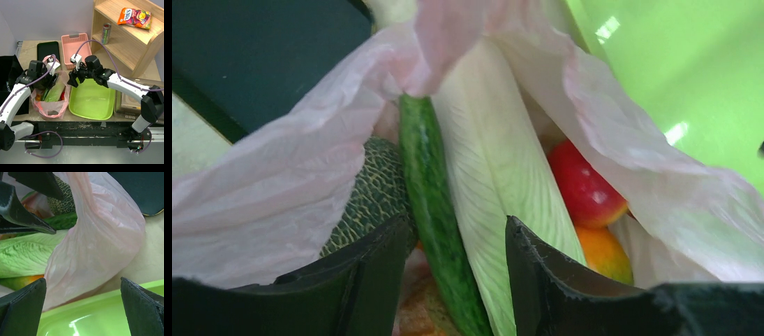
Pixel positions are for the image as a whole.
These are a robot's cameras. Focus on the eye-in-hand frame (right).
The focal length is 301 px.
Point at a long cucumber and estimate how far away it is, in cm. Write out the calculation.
Pixel: (434, 210)
Edge pixels: (416, 223), (455, 213)
Span in pixels = √((455 − 416)² + (223 − 213)²) = 40 px
Actual span ≈ 2.7 cm
Depth = focal length × actual span / span in pixels = 301 × 2.7 / 40 = 20.3 cm
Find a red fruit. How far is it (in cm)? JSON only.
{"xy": [584, 190], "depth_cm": 21.7}
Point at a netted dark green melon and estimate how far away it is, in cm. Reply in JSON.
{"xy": [376, 190], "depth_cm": 19.3}
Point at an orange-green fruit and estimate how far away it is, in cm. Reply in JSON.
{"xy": [605, 253], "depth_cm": 23.9}
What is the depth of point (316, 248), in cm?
17.9
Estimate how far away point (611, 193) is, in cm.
21.4
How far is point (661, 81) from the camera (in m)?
0.267
